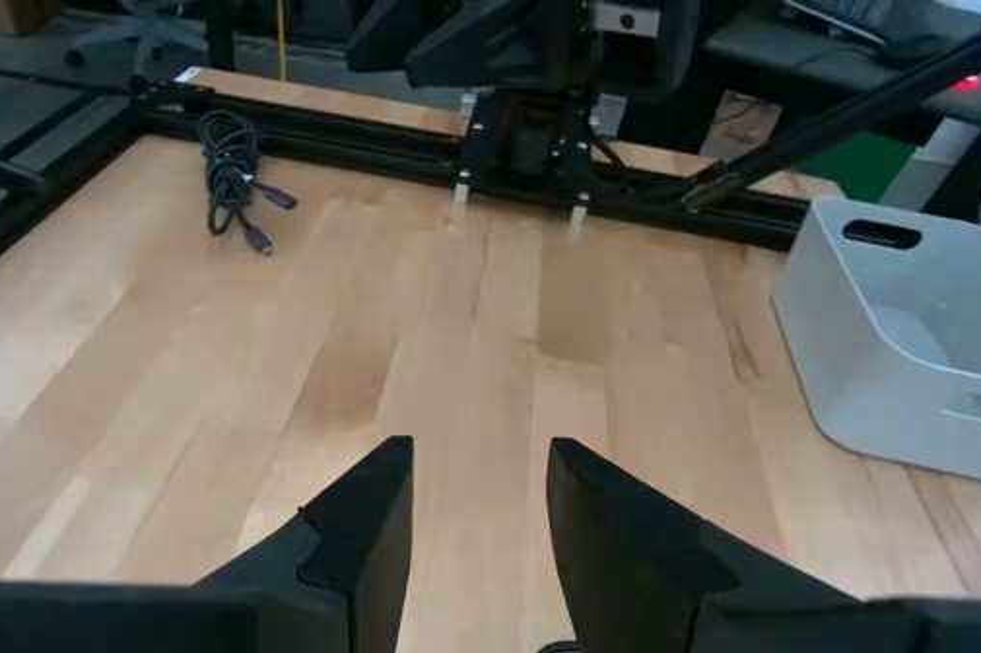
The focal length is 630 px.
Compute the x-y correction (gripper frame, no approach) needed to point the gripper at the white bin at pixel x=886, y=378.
25.3 cm to the right, then 7.7 cm down.
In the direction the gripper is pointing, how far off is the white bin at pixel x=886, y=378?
Approx. 23.4 cm.
